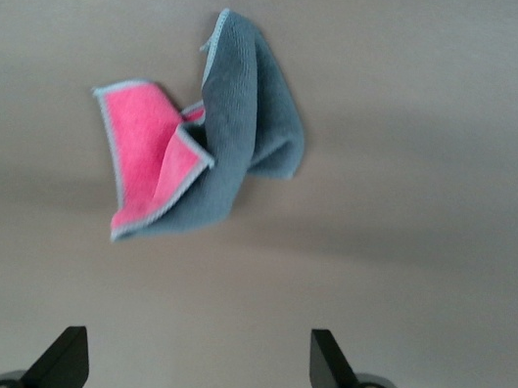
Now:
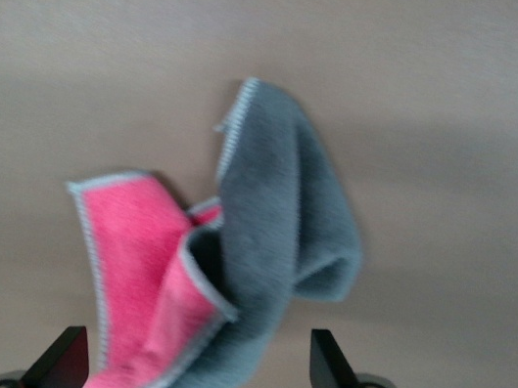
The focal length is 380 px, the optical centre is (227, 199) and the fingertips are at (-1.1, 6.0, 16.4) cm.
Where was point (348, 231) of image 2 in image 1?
[293, 121]
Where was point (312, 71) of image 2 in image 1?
[269, 5]
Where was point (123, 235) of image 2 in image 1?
[134, 125]
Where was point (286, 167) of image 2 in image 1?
[249, 70]
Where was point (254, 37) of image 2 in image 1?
out of view
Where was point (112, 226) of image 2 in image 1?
[126, 119]
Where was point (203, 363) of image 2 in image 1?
[192, 197]
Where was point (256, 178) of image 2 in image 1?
[228, 78]
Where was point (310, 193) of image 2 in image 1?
[268, 94]
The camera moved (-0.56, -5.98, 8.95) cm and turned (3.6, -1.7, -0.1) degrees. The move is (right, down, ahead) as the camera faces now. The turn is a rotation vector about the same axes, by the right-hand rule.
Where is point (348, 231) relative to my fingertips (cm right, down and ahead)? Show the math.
In image 1: (293, 121)
Lens distortion: small
Corrected for the turn = (293, 121) rotated by (-3.6, 1.7, 0.1) degrees = (304, 145)
Disparity in y = 145 - 231 = -86 px
Pixels from centre = 145 - 199 = -54 px
Depth = (focal length * move down - pixels from centre * move ahead) / disparity = (380 * (-5.98) - (-54) * 8.95) / (-86) = (-2272.4 - (-483.3)) / (-86) = -1789.1 / (-86) = 20.8 cm
Right of the camera = (x - centre x) * depth / focal length = (348 - 227) * 20.8 / 380 = 6.6 cm
Down from the camera = (y - centre y) * depth / focal length = (231 - 199) * 20.8 / 380 = 1.8 cm
Offset = (right, down, depth) - fingertips = (6.6, 1.8, 20.8) - (-1.1, 6.0, 16.4) = (7.7, -4.2, 4.4) cm
Is that point where the fingertips would close? no
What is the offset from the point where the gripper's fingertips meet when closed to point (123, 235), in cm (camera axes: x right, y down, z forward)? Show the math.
In image 1: (134, 125)
Lens distortion: small
Corrected for the turn = (134, 125) rotated by (-3.6, 1.7, 0.1) degrees = (147, 150)
Disparity in y = 150 - 235 = -85 px
Pixels from centre = 150 - 199 = -49 px
Depth = (focal length * move down - pixels from centre * move ahead) / disparity = (380 * (-5.98) - (-49) * 8.95) / (-85) = (-2272.4 - (-438.55)) / (-85) = -1833.85 / (-85) = 21.6 cm
Right of the camera = (x - centre x) * depth / focal length = (123 - 227) * 21.6 / 380 = -5.9 cm
Down from the camera = (y - centre y) * depth / focal length = (235 - 199) * 21.6 / 380 = 2.0 cm
Offset = (right, down, depth) - fingertips = (-5.9, 2.0, 21.6) - (-1.1, 6.0, 16.4) = (-4.8, -4.0, 5.2) cm
Is that point where the fingertips would close? no
